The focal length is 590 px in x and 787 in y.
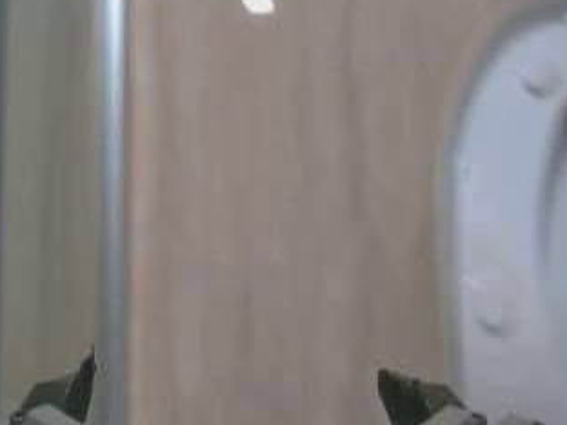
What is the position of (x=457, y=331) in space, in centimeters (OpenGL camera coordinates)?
(15.9, -8.4, -57.3)

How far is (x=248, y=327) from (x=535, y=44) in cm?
45.3

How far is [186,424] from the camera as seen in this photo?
0.82 m

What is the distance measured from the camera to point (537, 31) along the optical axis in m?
0.69

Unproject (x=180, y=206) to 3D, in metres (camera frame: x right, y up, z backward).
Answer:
(-0.156, 0.006, -0.867)

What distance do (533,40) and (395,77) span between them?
0.798 ft

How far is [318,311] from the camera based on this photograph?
0.84 meters

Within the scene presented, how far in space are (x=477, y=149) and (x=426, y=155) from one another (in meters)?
0.22

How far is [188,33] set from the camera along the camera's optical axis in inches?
35.57

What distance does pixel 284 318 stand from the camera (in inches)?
33.37

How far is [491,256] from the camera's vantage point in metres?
0.60

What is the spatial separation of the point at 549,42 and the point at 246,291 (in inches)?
17.68

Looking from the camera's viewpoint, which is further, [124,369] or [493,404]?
[124,369]

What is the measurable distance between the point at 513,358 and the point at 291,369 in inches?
13.32

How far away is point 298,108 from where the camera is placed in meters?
0.90

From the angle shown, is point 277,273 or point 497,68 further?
point 277,273

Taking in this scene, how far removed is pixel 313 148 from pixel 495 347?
0.39m

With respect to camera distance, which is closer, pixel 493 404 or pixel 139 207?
pixel 493 404

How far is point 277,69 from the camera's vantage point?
2.980 ft

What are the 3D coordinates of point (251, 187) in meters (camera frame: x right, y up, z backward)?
(-0.051, 0.026, -0.880)

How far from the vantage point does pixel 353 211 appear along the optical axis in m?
0.87
